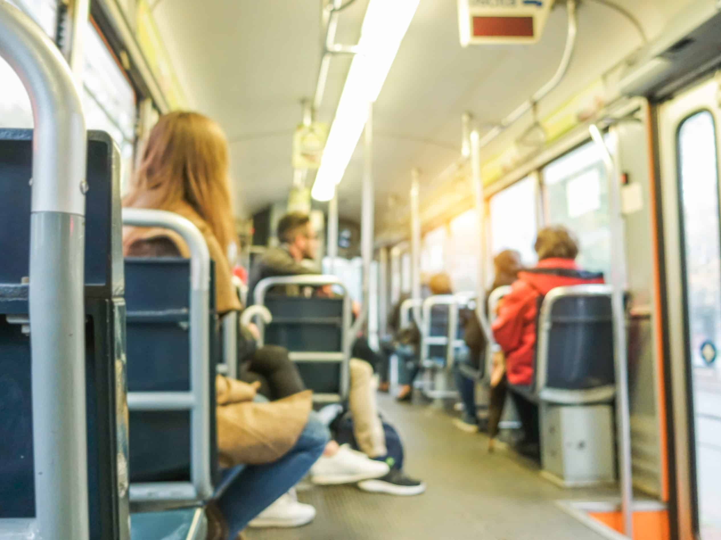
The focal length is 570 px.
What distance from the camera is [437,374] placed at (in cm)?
611

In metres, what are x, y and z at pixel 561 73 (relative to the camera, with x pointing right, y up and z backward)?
(1.06, 1.04, -3.01)

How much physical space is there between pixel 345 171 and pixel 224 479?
6361mm

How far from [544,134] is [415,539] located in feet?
10.9

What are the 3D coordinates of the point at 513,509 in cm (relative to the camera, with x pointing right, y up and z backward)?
(73, -114, -272)

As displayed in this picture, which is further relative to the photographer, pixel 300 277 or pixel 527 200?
pixel 527 200

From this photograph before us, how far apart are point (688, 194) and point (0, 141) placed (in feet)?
10.5

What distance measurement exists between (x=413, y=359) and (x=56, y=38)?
481 cm

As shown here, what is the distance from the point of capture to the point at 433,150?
6.33 meters

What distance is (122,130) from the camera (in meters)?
3.11

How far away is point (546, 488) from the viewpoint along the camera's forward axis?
3.08 metres

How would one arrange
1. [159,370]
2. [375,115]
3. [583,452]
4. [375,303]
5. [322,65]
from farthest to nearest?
[375,303] > [375,115] > [322,65] > [583,452] > [159,370]

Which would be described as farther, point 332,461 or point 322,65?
point 322,65

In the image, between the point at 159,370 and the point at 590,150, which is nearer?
the point at 159,370

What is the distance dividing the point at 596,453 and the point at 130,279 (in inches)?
113

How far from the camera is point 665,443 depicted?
10.1 ft

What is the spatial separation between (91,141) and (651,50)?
9.23 feet

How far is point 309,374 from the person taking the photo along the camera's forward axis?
304cm

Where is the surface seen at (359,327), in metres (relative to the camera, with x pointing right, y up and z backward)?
(-0.01, -0.30, -2.96)

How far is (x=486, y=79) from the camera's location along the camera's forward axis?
4.44 metres

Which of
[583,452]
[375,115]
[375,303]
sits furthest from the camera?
[375,303]

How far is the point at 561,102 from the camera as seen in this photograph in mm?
4381

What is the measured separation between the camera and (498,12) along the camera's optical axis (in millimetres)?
2678
